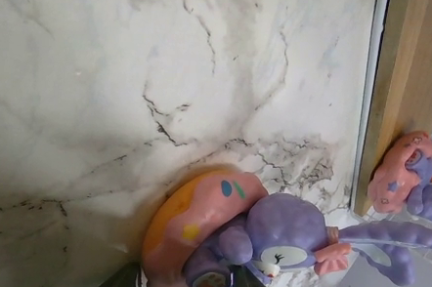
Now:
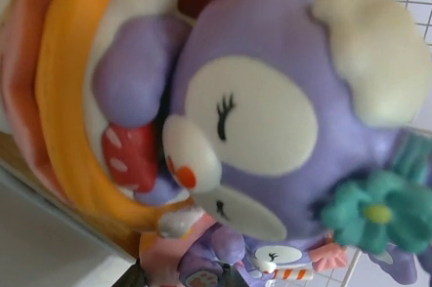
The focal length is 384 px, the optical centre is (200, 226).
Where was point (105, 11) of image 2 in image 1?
out of view
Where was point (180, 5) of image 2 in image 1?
out of view
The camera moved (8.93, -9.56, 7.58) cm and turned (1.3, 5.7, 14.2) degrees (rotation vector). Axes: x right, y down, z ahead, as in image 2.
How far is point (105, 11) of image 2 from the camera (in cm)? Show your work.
Match in image 1: out of view, so can't triangulate
Estimated depth ≈ 4.9 cm
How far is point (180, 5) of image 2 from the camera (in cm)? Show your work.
Match in image 1: out of view, so can't triangulate
Estimated depth ≈ 5.2 cm
